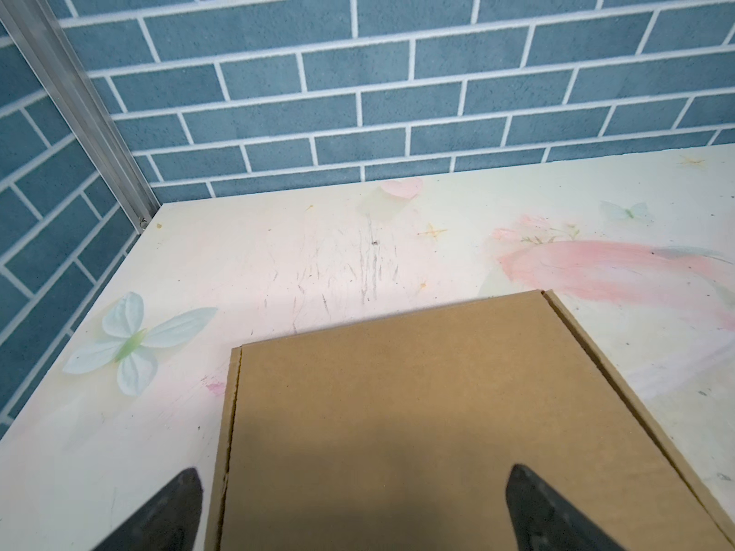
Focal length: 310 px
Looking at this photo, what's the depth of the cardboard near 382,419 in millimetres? 154 mm
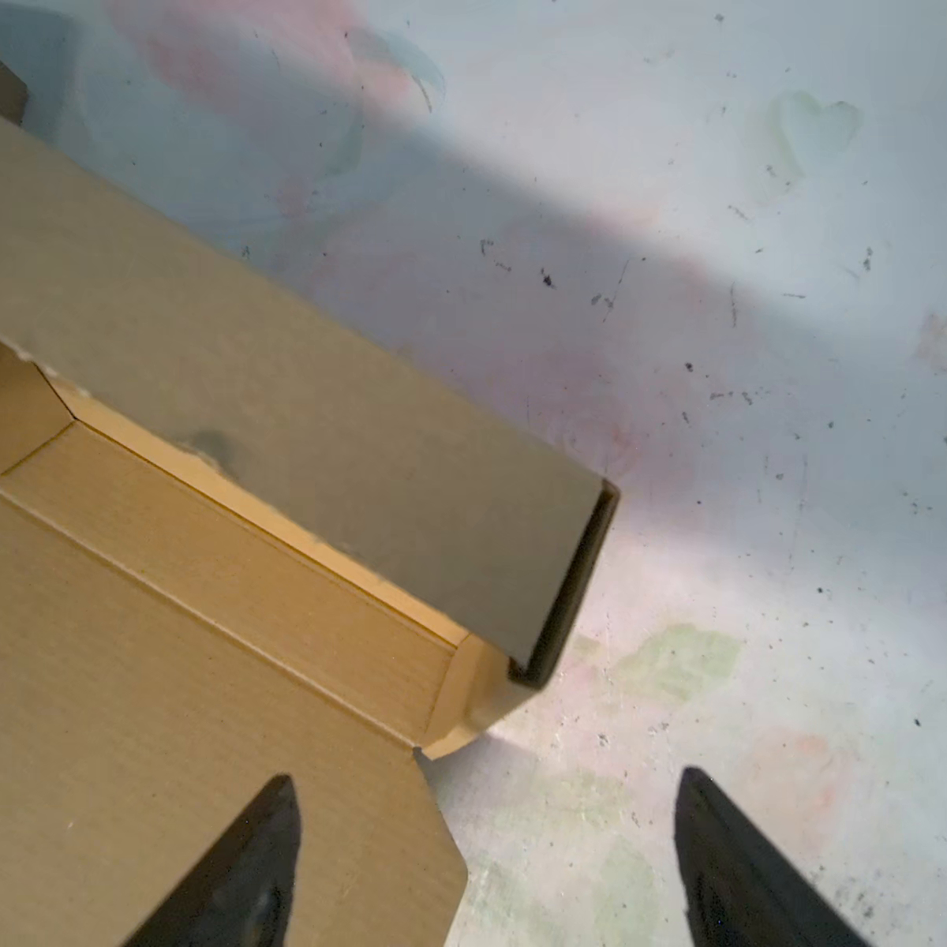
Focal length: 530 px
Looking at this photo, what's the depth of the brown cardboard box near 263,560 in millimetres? 222 mm
